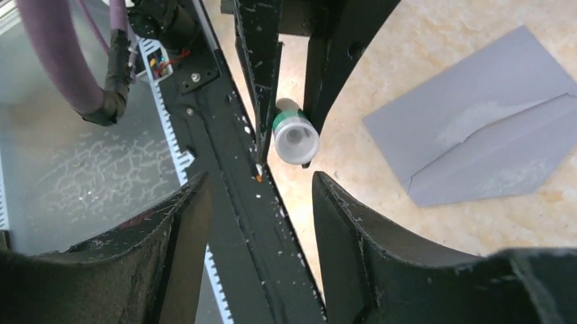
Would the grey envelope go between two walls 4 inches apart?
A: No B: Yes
A

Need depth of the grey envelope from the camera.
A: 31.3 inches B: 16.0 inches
B

